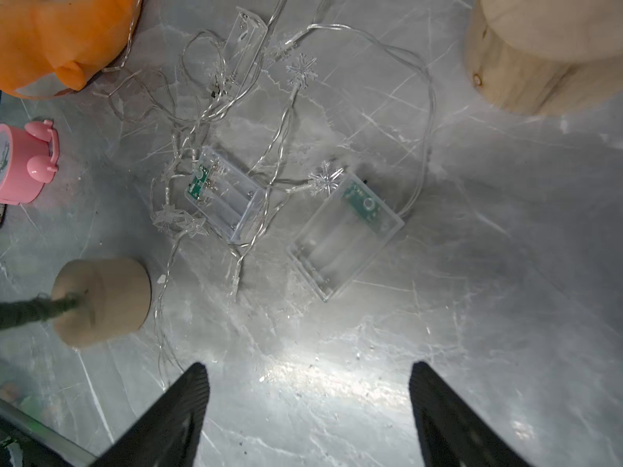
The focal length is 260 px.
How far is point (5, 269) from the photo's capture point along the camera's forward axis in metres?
0.413

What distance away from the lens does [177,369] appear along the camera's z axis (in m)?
0.259

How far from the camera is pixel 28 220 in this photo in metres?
0.397

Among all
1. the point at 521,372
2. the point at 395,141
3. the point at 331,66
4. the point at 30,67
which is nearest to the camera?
the point at 521,372

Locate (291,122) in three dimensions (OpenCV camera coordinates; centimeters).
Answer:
(-1.7, -9.2, 22.9)

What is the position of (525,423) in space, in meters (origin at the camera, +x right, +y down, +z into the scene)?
(0.122, 0.102, 0.157)

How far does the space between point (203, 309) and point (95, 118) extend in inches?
12.08

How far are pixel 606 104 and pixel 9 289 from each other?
2.350 feet

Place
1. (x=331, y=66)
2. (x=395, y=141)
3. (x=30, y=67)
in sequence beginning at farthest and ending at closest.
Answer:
(x=30, y=67) > (x=331, y=66) > (x=395, y=141)

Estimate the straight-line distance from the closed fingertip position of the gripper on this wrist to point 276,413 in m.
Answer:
0.150

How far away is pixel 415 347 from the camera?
181 mm

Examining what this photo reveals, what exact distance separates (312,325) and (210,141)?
0.644 feet

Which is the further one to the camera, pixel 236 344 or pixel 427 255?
pixel 236 344

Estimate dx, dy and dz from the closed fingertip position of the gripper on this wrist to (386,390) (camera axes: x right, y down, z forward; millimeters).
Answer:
(55, 53, 89)

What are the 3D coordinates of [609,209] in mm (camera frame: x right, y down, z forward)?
(164, -12, 149)

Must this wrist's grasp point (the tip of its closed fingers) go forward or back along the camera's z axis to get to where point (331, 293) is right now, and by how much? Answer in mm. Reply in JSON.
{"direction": "forward", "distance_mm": 108}

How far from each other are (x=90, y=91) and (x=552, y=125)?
1.690ft

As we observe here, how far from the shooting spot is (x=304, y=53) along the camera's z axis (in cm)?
22.9

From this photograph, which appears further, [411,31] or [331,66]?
[331,66]

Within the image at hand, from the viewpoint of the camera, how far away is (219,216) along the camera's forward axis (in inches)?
9.89

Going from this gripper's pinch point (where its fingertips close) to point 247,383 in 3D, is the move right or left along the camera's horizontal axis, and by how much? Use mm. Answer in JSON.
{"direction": "left", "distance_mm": 53}

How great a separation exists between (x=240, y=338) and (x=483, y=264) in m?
0.196

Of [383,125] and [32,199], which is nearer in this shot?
[383,125]

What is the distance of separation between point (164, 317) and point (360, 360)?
20.5 cm

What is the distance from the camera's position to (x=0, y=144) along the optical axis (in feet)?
1.256

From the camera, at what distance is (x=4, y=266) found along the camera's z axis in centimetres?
41.6

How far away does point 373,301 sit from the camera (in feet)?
0.633
